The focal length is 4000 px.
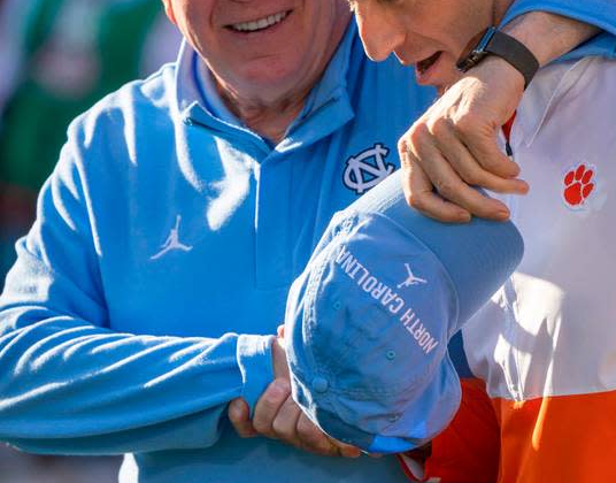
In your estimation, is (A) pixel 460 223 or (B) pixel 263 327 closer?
(A) pixel 460 223

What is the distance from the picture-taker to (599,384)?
17.2ft

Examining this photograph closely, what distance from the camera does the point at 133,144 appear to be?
20.9ft

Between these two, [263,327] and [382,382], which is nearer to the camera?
[382,382]

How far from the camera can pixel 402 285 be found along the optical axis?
4.93m

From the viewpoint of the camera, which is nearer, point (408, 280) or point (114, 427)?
point (408, 280)

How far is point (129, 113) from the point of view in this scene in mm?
6507

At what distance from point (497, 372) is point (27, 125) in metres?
13.2

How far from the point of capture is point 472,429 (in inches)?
230

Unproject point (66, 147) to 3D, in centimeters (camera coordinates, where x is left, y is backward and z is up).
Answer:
(40, -663, 15)

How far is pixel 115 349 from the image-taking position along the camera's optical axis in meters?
5.94

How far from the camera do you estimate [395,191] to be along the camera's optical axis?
5.15m

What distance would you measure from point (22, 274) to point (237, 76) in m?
0.52

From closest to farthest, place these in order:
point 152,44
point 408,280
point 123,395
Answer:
point 408,280 < point 123,395 < point 152,44

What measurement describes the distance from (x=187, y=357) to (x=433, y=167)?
90 cm

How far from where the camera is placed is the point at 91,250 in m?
6.38

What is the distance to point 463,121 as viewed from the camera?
16.5 feet

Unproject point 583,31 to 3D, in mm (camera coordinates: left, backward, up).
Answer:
(-366, -5317, 279)

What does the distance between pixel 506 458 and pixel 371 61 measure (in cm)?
104

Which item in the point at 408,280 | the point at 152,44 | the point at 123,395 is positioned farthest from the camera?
the point at 152,44

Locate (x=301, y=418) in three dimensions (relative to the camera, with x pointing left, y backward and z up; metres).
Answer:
(0.01, -5.61, -0.25)

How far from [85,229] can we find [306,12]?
0.52m

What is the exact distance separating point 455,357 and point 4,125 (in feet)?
42.8
